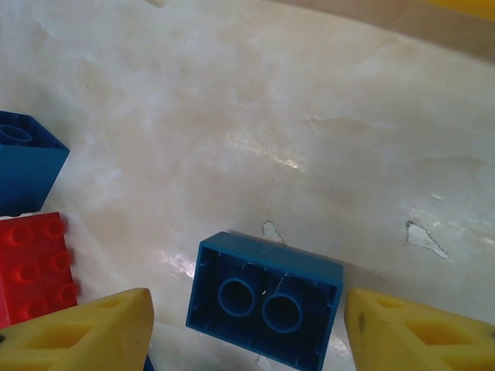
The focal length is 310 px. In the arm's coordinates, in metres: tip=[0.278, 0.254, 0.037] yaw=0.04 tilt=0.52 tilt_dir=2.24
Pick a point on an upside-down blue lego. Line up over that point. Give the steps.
Upside-down blue lego: pixel (267, 297)
Going straight down, the gripper lands at: (256, 295)
Offset right in the picture ≈ 0.004 m
Offset up in the picture ≈ -0.001 m
Picture right, in the arm's axes = (cos(yaw), sin(yaw)) = (cos(0.04), sin(0.04)) = (0.999, 0.040)
Picture up, in the arm's axes = (-sin(yaw), cos(yaw)) = (-0.040, 0.999)
Move = offset right · picture right + offset up · picture up = 0.004 · (0.999, 0.040) + (-0.001) · (-0.040, 0.999) = (0.004, -0.001) m
Goal = tip + move = (0.278, 0.254) + (0.004, -0.001) = (0.282, 0.253) m
Distance to move = √(0.004² + (-0.001)²) = 0.004 m
Lined up to begin with (within 0.02 m)? 0.004 < 0.02, so yes
